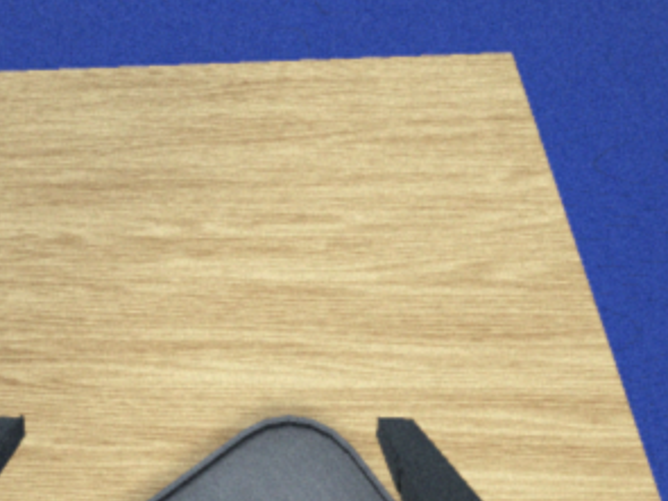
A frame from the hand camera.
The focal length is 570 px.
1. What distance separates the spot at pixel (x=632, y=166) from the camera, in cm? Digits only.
172.6
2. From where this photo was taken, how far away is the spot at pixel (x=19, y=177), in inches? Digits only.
20.5
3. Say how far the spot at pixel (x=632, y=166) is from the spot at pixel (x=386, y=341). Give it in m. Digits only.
1.532
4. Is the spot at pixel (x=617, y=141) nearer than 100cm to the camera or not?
no
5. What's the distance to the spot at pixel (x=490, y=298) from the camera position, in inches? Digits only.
18.4
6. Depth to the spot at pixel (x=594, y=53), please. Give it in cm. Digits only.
199.5
